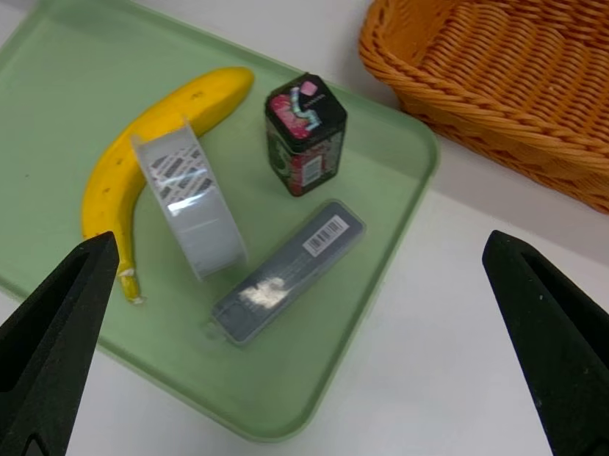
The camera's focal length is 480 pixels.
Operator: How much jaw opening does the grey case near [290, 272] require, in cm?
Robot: 3.5 centimeters
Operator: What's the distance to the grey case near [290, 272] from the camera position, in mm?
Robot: 338 millimeters
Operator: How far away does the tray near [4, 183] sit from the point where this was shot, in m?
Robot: 0.389 meters
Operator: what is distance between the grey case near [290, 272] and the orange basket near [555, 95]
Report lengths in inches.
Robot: 10.1 inches
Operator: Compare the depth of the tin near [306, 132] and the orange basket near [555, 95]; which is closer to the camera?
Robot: the tin
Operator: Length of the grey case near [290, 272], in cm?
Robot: 12.6 centimeters
